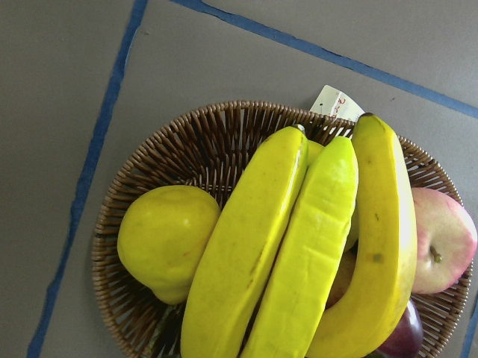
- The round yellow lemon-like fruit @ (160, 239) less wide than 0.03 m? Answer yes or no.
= no
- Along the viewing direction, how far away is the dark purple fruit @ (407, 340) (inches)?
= 10.5
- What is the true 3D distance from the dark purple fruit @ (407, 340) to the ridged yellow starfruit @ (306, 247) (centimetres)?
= 14.4
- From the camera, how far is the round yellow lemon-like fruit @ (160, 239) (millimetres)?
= 208
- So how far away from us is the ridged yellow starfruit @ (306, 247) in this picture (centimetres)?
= 19.7
